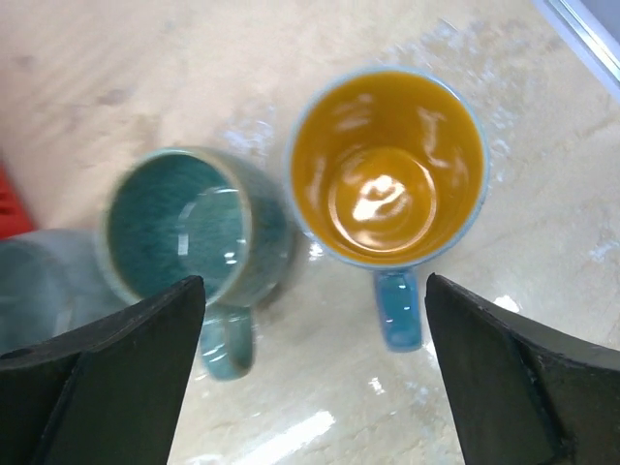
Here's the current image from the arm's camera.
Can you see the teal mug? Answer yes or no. Yes.
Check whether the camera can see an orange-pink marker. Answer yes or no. No.
